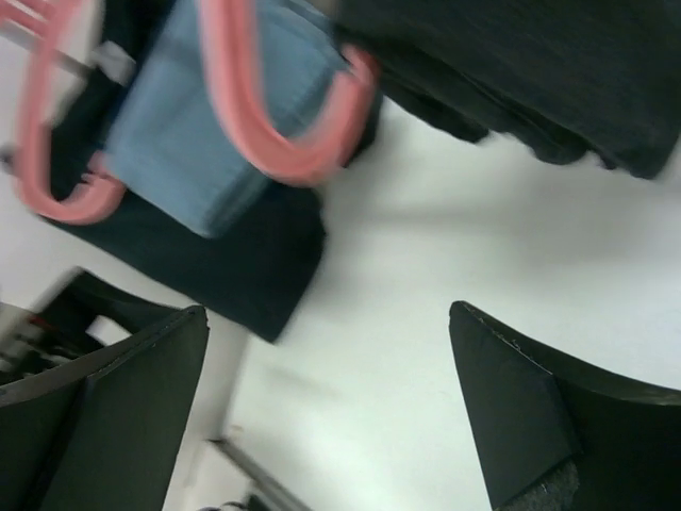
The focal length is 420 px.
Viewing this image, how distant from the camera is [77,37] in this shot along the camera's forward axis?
0.524 m

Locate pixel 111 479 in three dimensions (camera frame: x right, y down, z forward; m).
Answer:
(-0.049, 0.047, 0.088)

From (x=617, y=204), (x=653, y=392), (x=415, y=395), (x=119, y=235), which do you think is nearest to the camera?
(x=653, y=392)

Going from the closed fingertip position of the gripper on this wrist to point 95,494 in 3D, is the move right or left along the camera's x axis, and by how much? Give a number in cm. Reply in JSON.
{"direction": "left", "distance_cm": 4.4}

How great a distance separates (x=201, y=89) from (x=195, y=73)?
0.017 m

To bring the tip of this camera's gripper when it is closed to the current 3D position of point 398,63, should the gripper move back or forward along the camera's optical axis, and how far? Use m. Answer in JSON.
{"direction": "forward", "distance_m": 0.082}

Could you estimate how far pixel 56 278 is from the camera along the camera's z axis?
66.0 cm

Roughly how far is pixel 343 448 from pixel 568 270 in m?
0.370

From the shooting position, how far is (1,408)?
64 mm

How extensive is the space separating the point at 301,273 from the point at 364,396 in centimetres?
26.6

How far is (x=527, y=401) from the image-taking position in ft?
0.285

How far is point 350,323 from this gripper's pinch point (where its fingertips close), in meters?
0.497

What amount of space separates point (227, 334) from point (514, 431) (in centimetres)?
82.4

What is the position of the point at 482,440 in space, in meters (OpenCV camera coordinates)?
(0.039, 0.051, 0.116)

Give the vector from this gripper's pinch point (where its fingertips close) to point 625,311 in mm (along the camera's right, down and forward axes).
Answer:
(264, 29, 232)

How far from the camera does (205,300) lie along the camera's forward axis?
2.436 ft

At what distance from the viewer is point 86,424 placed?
0.079 meters

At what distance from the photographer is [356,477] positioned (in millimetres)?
544

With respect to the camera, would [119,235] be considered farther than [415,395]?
Yes

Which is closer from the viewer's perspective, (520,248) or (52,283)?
(520,248)

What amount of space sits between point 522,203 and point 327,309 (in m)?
0.342

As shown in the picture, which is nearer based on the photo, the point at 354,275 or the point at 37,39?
the point at 37,39

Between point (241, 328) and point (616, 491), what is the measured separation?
2.827ft

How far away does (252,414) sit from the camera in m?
0.749

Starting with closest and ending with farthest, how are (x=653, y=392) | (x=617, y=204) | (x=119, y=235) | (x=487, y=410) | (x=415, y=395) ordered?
(x=653, y=392), (x=487, y=410), (x=617, y=204), (x=415, y=395), (x=119, y=235)

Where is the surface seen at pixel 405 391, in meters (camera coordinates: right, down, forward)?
(0.080, 0.167, 0.529)

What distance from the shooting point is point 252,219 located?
2.387 feet
